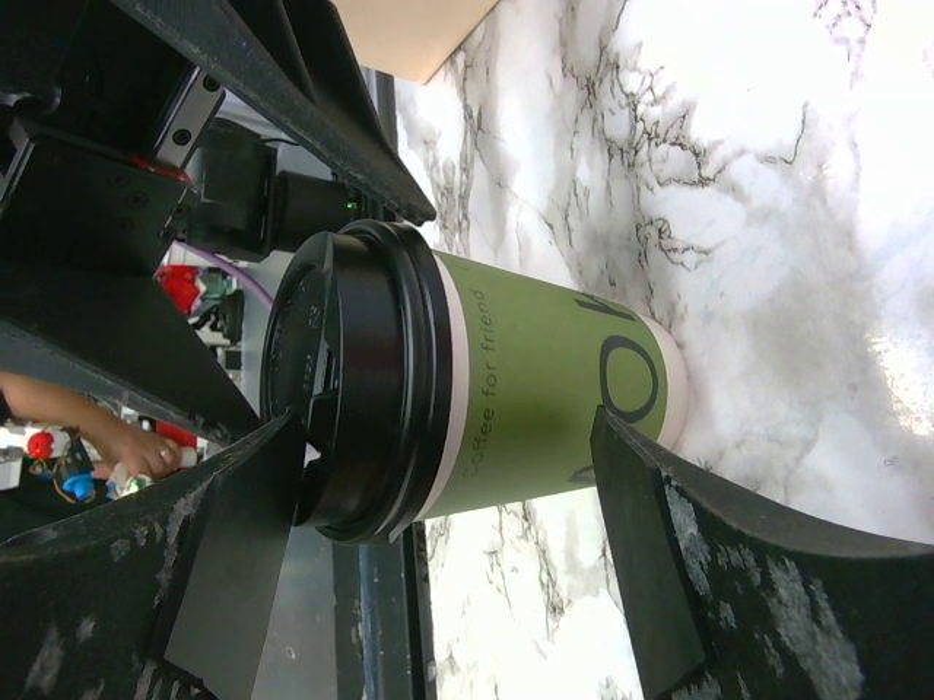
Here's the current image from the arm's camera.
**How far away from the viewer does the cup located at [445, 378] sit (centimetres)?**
~12.4cm.

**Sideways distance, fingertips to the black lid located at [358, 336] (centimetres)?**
Left by 1.8cm.

